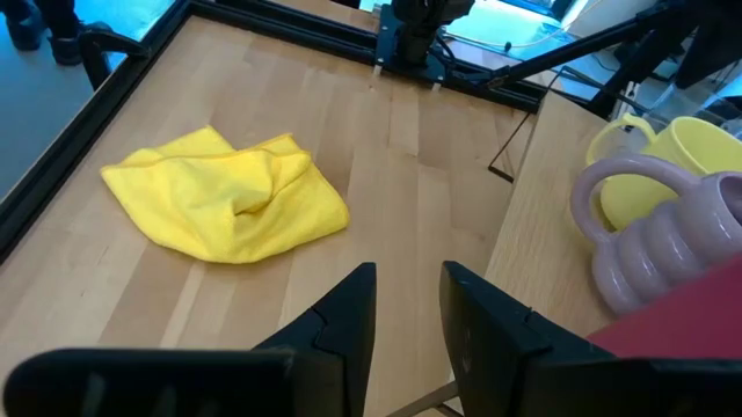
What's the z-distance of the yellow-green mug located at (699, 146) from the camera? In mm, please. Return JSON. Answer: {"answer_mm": 317}
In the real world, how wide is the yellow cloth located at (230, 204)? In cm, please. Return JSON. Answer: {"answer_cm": 19.9}
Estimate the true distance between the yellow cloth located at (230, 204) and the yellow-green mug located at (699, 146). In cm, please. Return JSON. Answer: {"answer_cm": 41.7}
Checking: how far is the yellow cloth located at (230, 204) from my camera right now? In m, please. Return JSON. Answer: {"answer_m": 0.350}
